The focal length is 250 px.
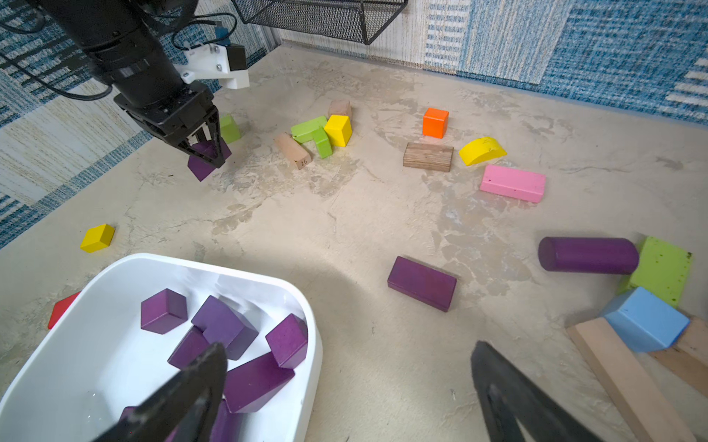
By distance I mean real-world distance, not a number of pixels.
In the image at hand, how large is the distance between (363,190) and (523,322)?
0.21m

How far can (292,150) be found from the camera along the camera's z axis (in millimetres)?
377

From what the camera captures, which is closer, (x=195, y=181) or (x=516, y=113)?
(x=516, y=113)

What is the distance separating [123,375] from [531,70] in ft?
2.12

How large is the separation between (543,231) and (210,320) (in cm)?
35.0

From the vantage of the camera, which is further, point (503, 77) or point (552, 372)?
point (503, 77)

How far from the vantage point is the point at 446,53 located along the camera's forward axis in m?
0.45

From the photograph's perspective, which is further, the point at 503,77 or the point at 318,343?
the point at 503,77

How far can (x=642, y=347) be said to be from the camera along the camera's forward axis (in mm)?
184

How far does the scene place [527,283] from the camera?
235 mm

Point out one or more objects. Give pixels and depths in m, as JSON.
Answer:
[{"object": "dark purple brick", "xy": [202, 163], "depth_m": 0.334}, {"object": "white storage bin", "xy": [227, 282], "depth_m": 0.237}, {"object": "purple cylinder", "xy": [588, 253], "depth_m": 0.212}, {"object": "loose purple bar", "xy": [421, 283], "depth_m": 0.238}]

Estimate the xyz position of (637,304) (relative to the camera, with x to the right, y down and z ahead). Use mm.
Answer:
(214, 59, 185)

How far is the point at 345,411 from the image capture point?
0.681 ft

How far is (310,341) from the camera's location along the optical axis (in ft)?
0.58

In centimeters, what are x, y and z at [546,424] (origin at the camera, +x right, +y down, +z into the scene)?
(4.9, 4.8, 6.2)

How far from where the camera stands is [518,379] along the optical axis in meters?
0.07

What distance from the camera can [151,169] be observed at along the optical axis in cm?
44.0

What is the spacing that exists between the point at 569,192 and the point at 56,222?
29.28 inches
